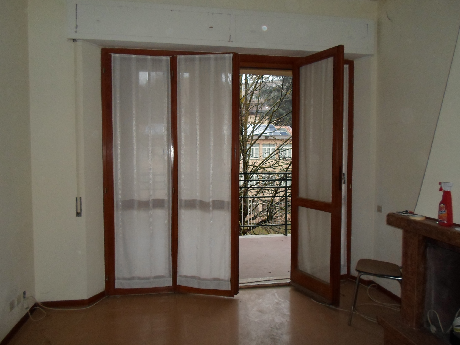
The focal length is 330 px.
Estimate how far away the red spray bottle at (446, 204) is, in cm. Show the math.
Edge pixels: (445, 182), (445, 226)
True size: about 26.5 cm
Size in the image = 226 - 182 = 44 px
Distance from the camera = focal length * true size / size in the image = 330 * 26.5 / 44 = 198.8 cm
